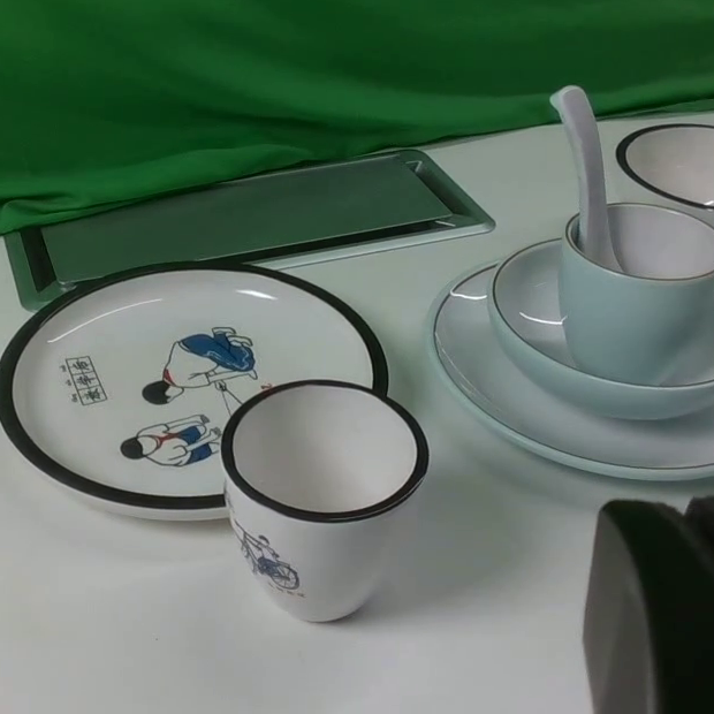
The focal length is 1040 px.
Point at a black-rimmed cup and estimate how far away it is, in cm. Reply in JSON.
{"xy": [324, 450], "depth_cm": 42.0}
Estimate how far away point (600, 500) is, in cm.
47.0
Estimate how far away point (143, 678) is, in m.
0.39
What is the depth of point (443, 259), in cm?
63.7
